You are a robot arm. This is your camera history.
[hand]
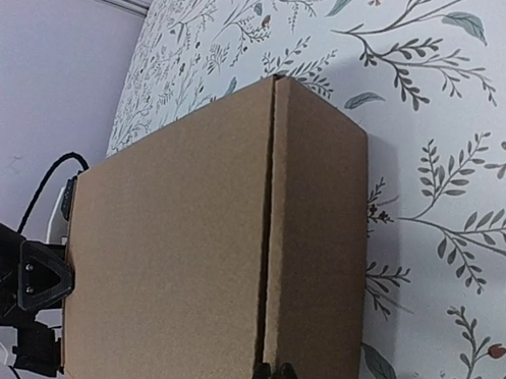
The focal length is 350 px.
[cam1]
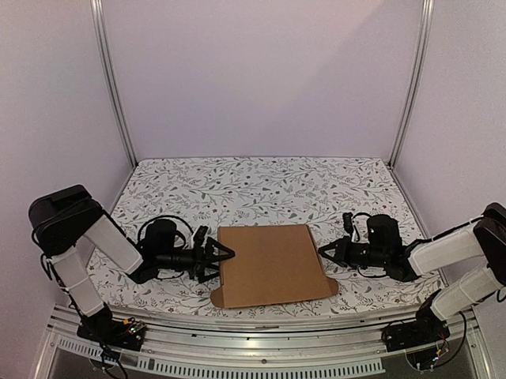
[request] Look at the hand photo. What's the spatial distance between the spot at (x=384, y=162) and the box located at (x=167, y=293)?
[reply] 4.3 inches
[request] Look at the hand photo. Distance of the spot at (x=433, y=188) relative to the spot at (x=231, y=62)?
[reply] 8.7 inches
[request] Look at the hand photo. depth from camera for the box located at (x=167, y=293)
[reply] 5.5 inches
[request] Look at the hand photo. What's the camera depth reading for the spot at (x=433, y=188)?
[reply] 4.9 inches
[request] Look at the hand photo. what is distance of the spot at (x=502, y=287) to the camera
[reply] 3.7 inches
